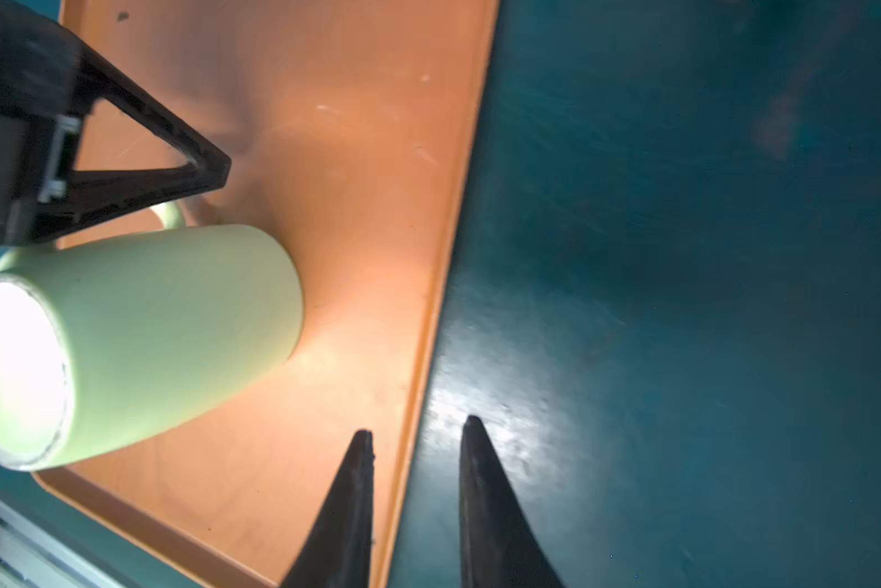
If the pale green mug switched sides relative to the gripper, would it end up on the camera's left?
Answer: no
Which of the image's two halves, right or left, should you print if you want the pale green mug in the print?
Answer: left
